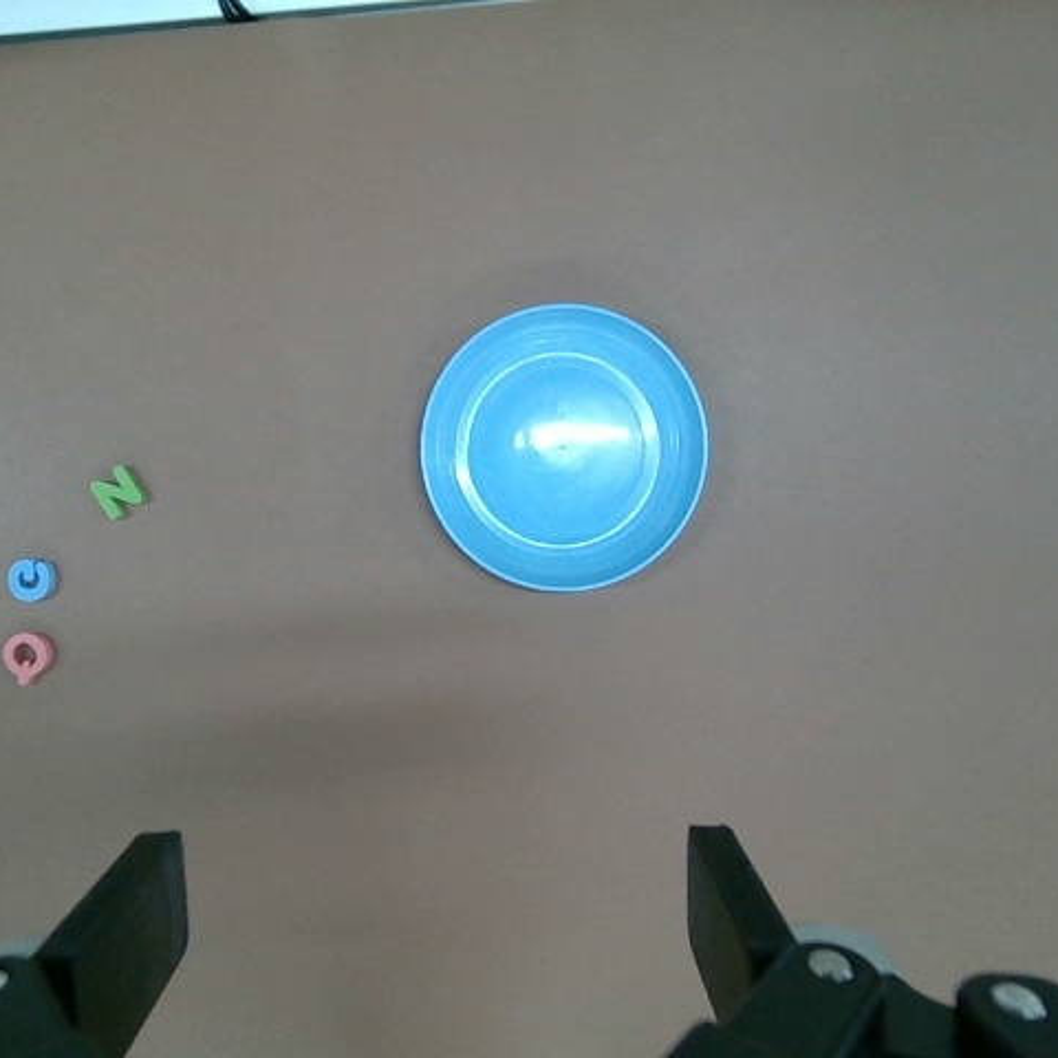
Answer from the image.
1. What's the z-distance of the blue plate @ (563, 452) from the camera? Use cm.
About 60.5 centimetres.
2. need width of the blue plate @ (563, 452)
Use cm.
About 19.6 centimetres.
